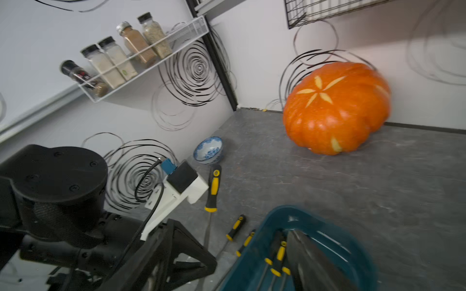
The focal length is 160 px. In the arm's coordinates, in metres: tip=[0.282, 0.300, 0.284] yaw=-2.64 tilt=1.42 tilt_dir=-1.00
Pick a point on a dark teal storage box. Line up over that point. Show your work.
Dark teal storage box: at (342, 249)
Spot straight below the gripper: below the image
Gap right in the image ≈ 0.089 m
Gap up in the image ≈ 0.078 m
Image right, in the arm's axes = (cos(yaw), sin(yaw)) = (cos(-2.64), sin(-2.64)) = (-0.877, -0.481)
Image up, in the arm's axes = (-sin(yaw), cos(yaw)) = (0.481, -0.877)
Move = gap right × image right + gap up × image up = 0.089 × (-0.877, -0.481) + 0.078 × (0.481, -0.877) = (-0.041, -0.111) m
New position = tip + move = (0.282, 0.300) + (-0.041, -0.111) = (0.241, 0.189) m
Distance to move = √((-0.041)² + (-0.111)²) = 0.118 m
Lined up before moving (within 0.02 m)? 0.118 ≥ 0.02, so no
